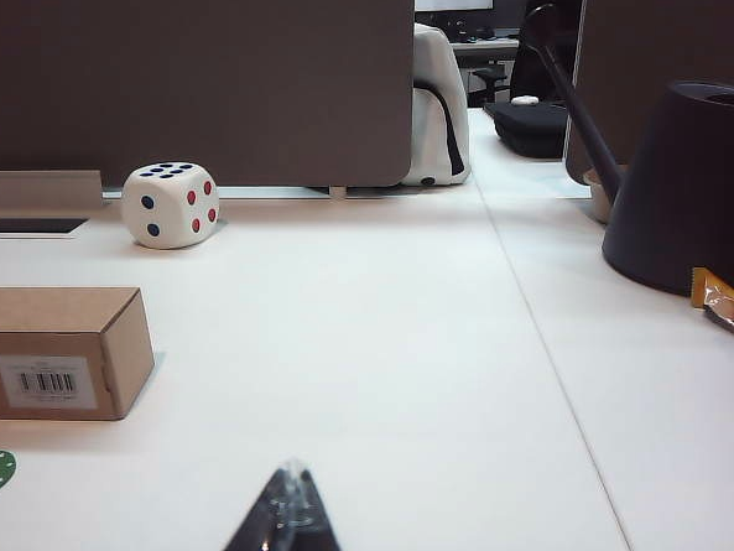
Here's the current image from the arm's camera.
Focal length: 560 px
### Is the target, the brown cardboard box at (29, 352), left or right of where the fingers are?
From what I can see, left.

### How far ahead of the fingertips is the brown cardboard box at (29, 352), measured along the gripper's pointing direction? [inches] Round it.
8 inches forward.

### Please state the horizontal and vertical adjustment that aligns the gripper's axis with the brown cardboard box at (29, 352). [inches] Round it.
Go 8 inches left and 6 inches down.

